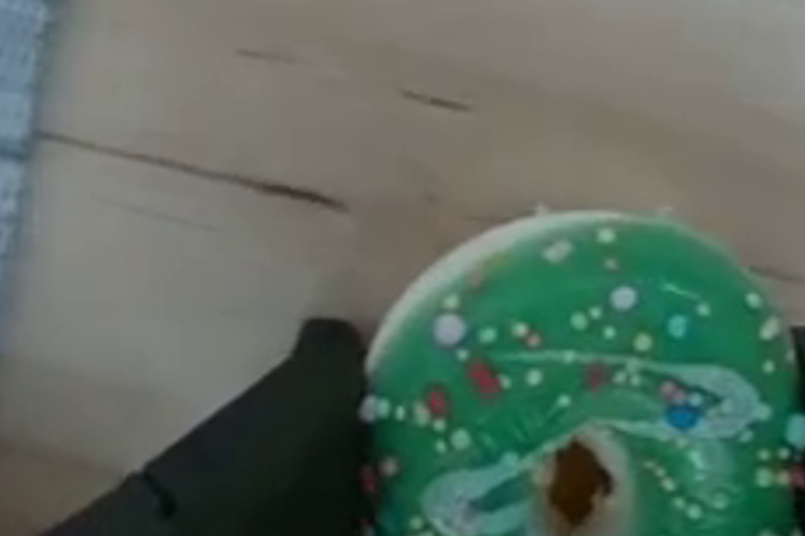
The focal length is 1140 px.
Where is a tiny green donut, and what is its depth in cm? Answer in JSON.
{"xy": [593, 432], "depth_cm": 9.5}
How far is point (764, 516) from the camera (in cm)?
9.6
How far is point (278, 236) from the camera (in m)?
0.11
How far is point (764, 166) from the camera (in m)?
0.11
